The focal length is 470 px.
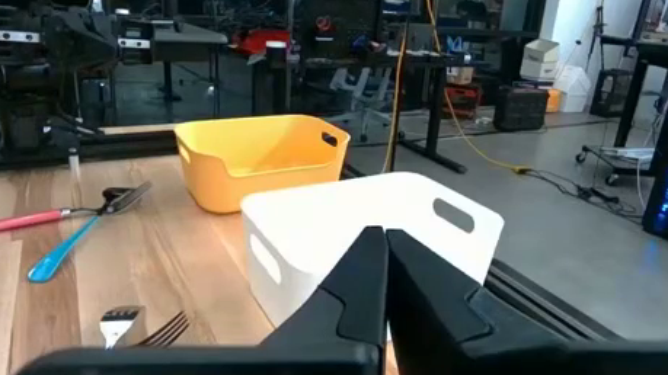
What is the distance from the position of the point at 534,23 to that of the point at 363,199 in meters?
5.382

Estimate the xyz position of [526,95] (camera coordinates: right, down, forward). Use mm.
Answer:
(1765, -851, 4270)

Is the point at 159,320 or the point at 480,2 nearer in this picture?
the point at 159,320

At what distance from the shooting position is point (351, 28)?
7.955ft

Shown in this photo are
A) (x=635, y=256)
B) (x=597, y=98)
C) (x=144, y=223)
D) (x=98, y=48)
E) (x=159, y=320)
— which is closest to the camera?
(x=159, y=320)

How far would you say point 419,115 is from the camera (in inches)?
159.14

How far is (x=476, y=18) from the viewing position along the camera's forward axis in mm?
4868

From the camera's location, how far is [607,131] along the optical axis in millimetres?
4625

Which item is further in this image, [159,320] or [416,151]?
[416,151]

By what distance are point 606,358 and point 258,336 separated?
0.353 meters

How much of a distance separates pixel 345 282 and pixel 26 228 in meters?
0.528

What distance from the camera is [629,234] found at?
2503mm

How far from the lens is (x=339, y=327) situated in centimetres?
6.3

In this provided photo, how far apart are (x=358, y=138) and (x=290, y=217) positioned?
135.24 inches

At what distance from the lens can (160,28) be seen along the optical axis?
3.666 ft

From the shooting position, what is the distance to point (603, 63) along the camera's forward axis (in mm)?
5112

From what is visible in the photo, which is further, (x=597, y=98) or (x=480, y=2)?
(x=597, y=98)

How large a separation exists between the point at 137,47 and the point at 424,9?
344.3cm

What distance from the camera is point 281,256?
0.317 metres

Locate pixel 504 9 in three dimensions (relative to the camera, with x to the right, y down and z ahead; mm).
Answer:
(1817, -1904, 4916)

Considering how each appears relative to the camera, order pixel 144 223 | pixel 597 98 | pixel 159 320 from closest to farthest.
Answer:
pixel 159 320, pixel 144 223, pixel 597 98

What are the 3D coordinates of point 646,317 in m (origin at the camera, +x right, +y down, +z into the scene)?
(1.228, 0.510, 1.841)

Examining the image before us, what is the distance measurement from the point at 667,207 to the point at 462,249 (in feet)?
8.689
